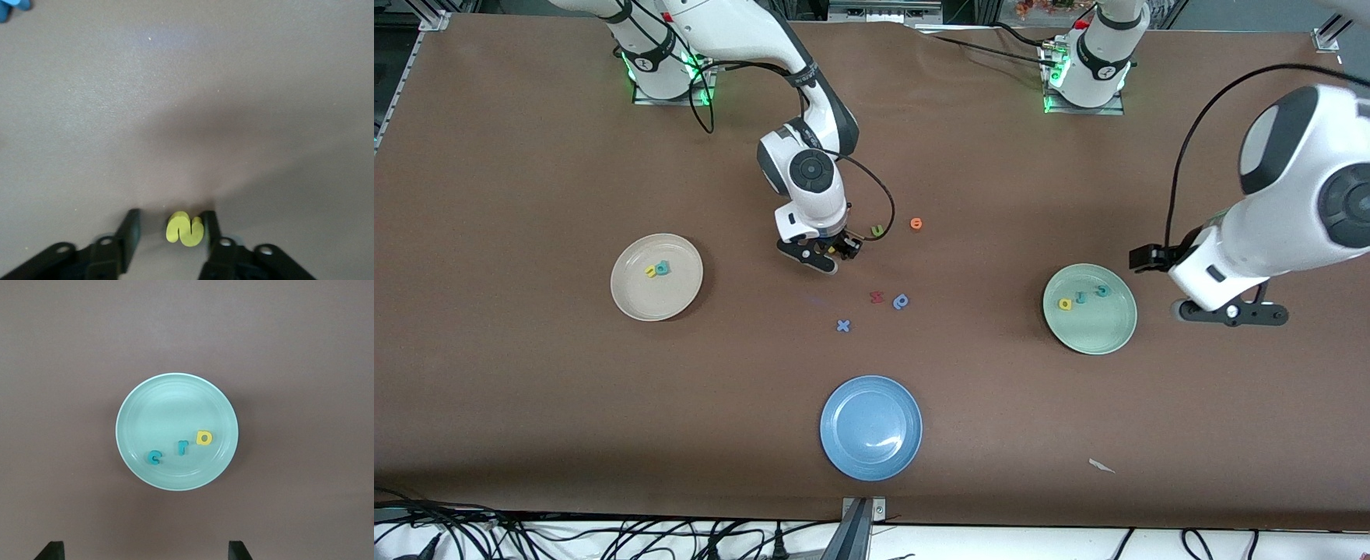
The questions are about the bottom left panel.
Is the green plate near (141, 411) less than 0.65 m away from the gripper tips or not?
Yep.
